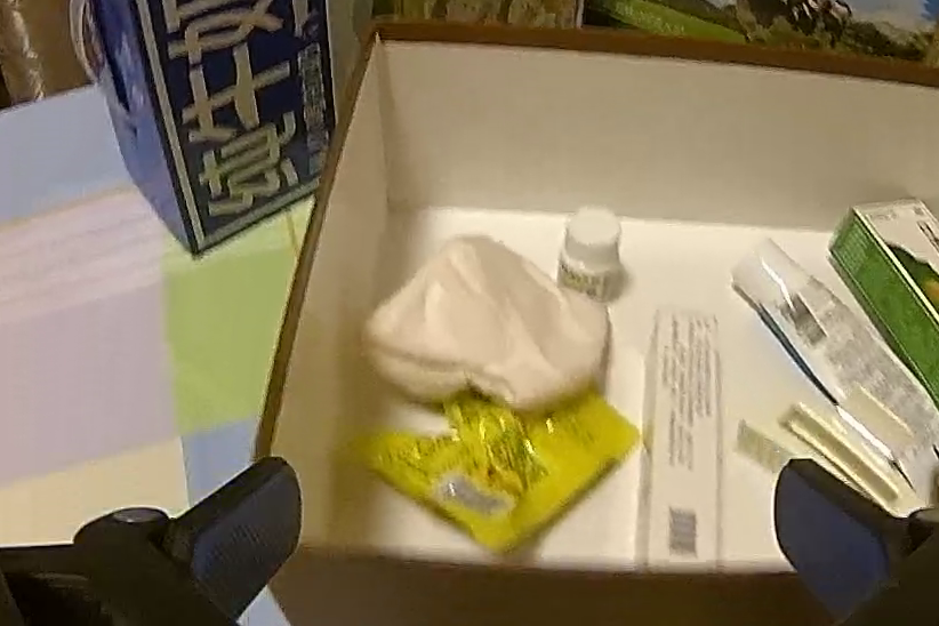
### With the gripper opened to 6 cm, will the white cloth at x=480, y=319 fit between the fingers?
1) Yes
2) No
2

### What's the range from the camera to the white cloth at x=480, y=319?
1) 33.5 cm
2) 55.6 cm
1

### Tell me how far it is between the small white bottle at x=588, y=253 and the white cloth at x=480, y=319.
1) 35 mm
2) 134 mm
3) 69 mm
3

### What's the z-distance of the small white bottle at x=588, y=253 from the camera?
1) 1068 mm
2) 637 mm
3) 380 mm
3

